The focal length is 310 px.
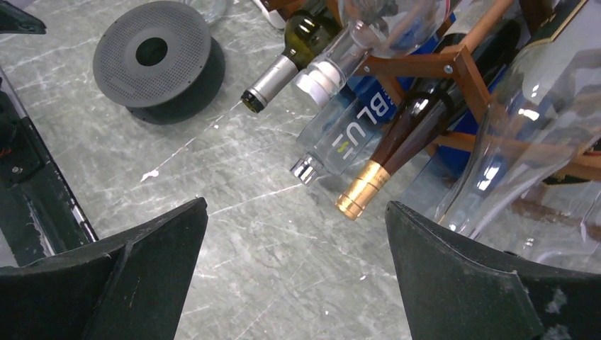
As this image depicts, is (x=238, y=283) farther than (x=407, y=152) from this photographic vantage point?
Yes

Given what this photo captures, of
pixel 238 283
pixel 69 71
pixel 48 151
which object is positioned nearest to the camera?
pixel 238 283

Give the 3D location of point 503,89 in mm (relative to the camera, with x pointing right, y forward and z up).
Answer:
(154, 238, 62)

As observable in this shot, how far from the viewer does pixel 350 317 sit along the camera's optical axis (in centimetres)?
41.1

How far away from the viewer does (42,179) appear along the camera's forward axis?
52.0cm

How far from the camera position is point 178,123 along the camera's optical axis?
0.522 m

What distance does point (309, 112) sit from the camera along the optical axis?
0.503 metres

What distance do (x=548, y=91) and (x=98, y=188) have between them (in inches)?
23.61

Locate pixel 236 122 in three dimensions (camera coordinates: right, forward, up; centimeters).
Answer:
(-11.6, 51.2, 7.7)

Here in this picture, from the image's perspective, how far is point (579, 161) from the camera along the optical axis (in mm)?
236

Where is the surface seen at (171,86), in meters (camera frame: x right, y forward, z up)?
(-0.205, 0.467, 0.126)

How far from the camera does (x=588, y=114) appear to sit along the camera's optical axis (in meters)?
0.207

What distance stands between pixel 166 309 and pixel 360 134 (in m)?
0.323

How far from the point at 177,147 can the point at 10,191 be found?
0.972 ft

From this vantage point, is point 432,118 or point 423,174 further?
point 423,174

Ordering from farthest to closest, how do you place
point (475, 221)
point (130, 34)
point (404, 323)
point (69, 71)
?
point (69, 71) > point (130, 34) > point (404, 323) > point (475, 221)

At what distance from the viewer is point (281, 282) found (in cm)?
43.3

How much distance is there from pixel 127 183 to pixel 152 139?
0.269ft

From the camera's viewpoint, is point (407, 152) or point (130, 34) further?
point (130, 34)

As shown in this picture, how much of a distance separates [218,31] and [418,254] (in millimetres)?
580

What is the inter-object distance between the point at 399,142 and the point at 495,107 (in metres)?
0.098

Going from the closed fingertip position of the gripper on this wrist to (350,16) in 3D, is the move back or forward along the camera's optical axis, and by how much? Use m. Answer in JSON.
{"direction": "forward", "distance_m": 0.109}

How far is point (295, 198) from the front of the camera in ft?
1.524

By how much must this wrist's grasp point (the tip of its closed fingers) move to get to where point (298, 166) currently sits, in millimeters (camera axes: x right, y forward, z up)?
(-4, 242, 21)

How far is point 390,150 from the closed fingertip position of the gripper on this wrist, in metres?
0.199

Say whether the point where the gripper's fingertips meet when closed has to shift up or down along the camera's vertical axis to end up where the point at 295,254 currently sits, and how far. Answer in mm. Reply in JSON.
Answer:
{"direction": "down", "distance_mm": 105}

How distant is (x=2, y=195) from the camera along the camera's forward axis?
1.694 feet
